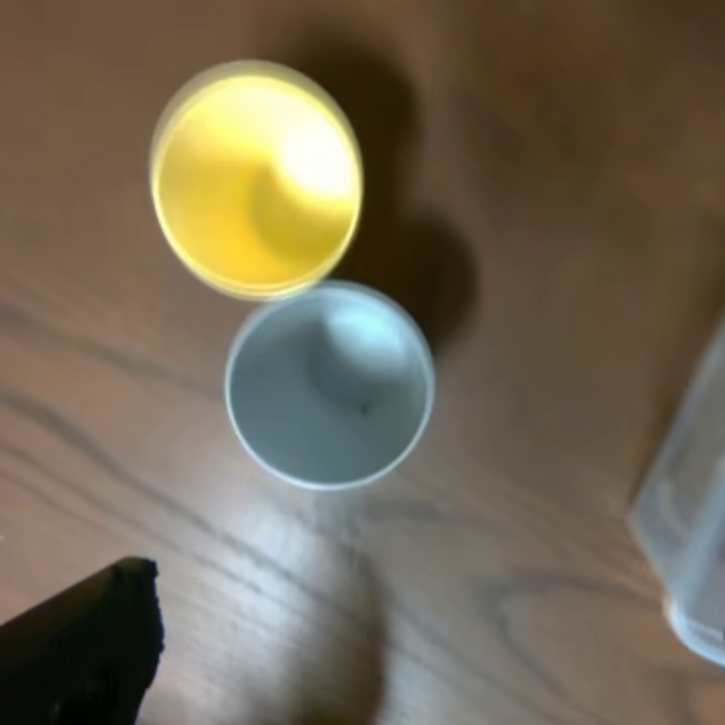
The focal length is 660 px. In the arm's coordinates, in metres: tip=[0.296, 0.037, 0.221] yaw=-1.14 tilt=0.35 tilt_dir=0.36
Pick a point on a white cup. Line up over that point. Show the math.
White cup: pixel (331, 373)
Spot straight below the gripper: (424, 389)
Error right in the image ≈ -0.046 m
Error up in the image ≈ 0.003 m
Image right, in the arm's axes = (cos(yaw), sin(yaw)) = (cos(-1.14), sin(-1.14)) = (0.418, -0.909)
Image up, in the arm's axes = (-sin(yaw), cos(yaw)) = (0.909, 0.418)
Move = error right * image right + error up * image up = -0.046 * (0.418, -0.909) + 0.003 * (0.909, 0.418) = (-0.017, 0.043) m
New position = tip + move = (0.296, 0.037) + (-0.017, 0.043) = (0.279, 0.080) m
Distance to move = sqrt((-0.017)^2 + 0.043^2) = 0.046 m
Lined up before the move (within 0.02 m)? 0.046 >= 0.02, so no
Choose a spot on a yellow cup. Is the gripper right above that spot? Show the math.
Yellow cup: pixel (254, 154)
Spot straight below the gripper: (424, 389)
Error right in the image ≈ -0.077 m
Error up in the image ≈ 0.106 m
Image right, in the arm's axes = (cos(yaw), sin(yaw)) = (cos(-1.14), sin(-1.14)) = (0.418, -0.909)
Image up, in the arm's axes = (-sin(yaw), cos(yaw)) = (0.909, 0.418)
Move = error right * image right + error up * image up = -0.077 * (0.418, -0.909) + 0.106 * (0.909, 0.418) = (0.064, 0.114) m
New position = tip + move = (0.296, 0.037) + (0.064, 0.114) = (0.360, 0.151) m
Distance to move = sqrt(0.064^2 + 0.114^2) = 0.131 m
Lined up (within 0.02 m)? 0.131 >= 0.02, so no
